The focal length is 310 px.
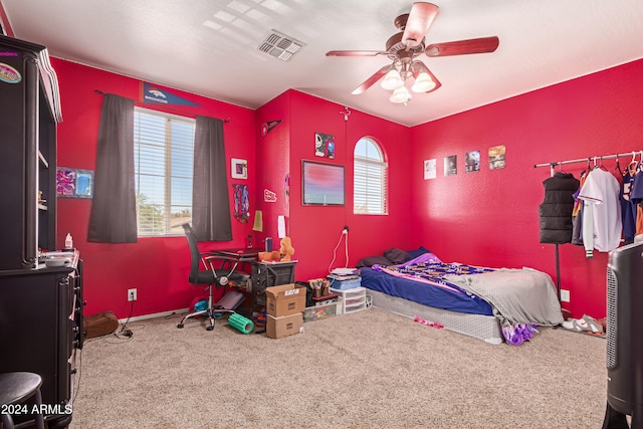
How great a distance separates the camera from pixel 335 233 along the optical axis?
4.23m

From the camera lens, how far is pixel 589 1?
2270 mm

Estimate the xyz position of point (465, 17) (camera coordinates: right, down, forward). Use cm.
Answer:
(112, -153, 242)

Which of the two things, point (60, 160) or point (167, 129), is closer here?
point (60, 160)

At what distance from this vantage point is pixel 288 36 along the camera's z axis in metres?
2.71

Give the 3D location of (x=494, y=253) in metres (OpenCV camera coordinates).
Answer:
(2.29, 0.52, 4.13)

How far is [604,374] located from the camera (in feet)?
7.18

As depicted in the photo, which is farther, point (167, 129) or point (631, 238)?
point (167, 129)

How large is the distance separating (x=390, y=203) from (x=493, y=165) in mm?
1512

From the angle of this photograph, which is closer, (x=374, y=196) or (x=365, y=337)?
(x=365, y=337)

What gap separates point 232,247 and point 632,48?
467 centimetres

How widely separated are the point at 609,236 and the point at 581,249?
48 cm

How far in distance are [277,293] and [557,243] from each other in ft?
9.65

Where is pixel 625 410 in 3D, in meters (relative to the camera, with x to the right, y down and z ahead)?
(0.81, 0.53, 0.84)

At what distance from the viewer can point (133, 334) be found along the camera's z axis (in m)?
3.02

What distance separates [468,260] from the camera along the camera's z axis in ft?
14.5

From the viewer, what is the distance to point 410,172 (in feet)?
17.2

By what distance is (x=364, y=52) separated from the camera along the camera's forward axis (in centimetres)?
238

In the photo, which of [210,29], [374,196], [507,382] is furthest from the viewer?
[374,196]

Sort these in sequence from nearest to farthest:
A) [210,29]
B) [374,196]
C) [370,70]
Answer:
[210,29] → [370,70] → [374,196]

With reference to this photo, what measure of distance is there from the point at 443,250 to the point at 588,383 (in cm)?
270

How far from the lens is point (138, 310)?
3.46m

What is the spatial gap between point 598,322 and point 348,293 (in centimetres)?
252
